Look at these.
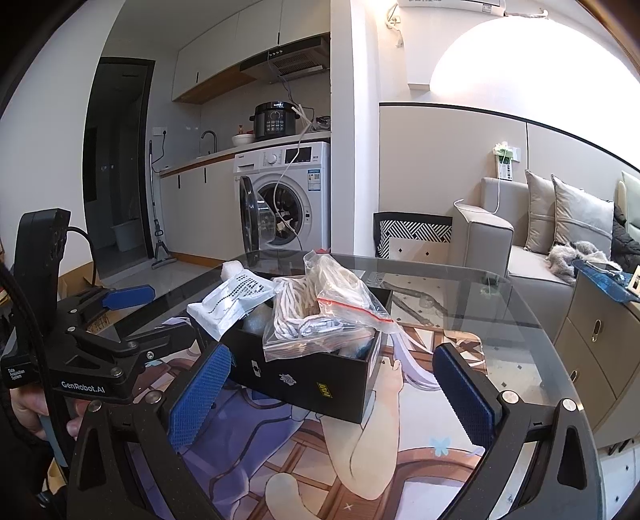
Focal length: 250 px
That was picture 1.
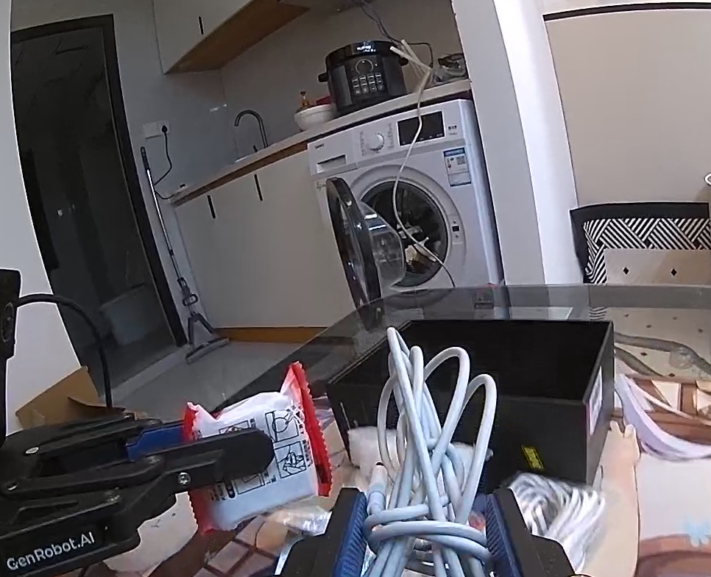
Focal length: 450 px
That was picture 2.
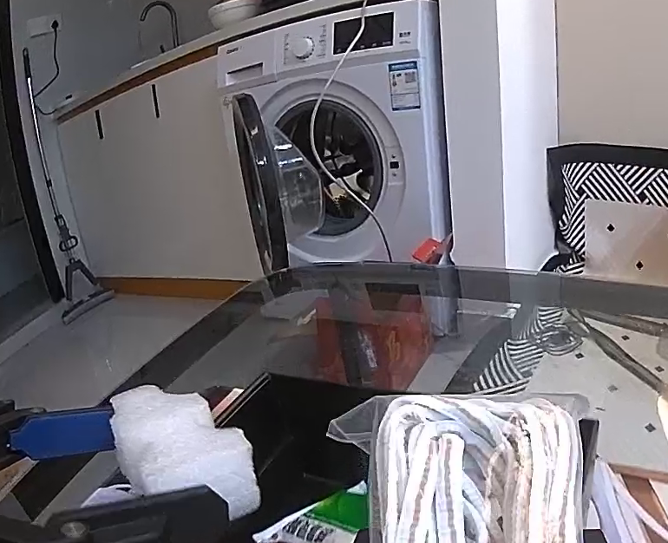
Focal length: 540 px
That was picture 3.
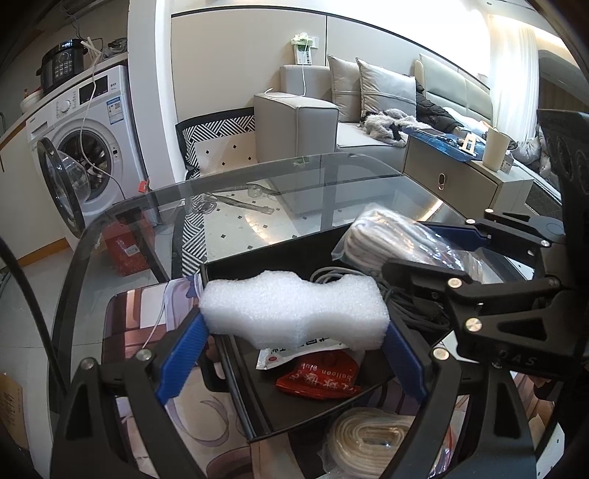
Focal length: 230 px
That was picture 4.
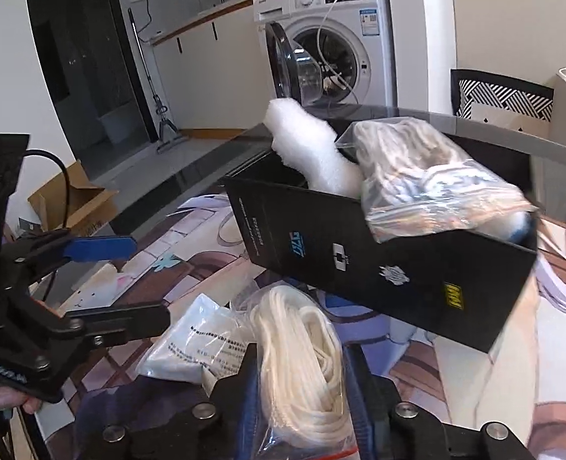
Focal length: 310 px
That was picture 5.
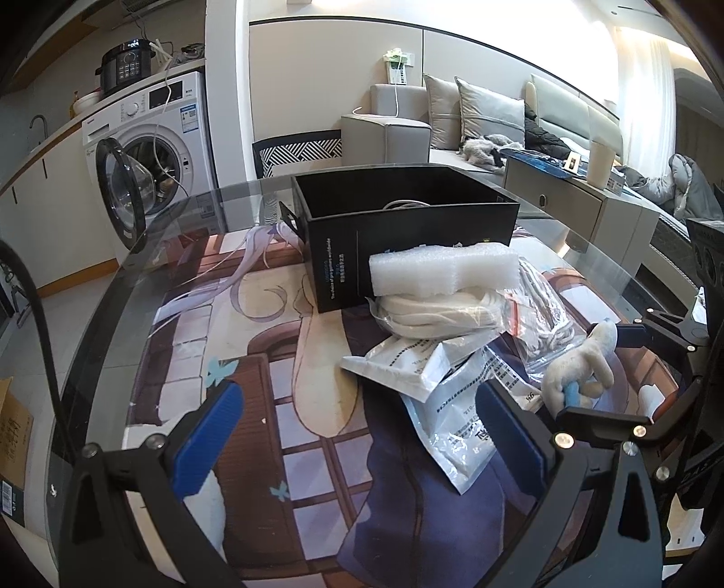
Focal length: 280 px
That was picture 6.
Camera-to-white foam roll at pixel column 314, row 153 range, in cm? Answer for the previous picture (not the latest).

19.3 cm

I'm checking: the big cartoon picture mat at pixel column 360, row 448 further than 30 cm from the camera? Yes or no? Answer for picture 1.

no

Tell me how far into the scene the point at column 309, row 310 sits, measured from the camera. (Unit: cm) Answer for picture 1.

19.8 cm

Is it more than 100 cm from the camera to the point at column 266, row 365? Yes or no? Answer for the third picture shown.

no

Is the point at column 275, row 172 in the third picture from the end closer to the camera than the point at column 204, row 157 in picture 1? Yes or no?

yes

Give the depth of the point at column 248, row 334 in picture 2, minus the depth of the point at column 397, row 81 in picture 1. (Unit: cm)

109.4 cm

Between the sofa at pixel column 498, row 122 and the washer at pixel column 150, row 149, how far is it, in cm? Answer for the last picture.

165.3 cm

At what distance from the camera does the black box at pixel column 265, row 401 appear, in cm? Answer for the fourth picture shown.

13.9 cm

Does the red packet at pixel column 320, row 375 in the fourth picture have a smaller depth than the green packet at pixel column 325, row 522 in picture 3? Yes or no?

yes

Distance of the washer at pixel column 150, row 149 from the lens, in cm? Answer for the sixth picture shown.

74.7 cm

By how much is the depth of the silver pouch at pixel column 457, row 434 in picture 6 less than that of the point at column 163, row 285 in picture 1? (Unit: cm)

140.5 cm

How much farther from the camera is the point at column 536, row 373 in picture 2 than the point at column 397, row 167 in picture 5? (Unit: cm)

19.7 cm

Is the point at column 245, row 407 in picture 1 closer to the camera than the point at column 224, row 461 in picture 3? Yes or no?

no

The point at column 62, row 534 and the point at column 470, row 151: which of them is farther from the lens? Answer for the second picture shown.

the point at column 470, row 151

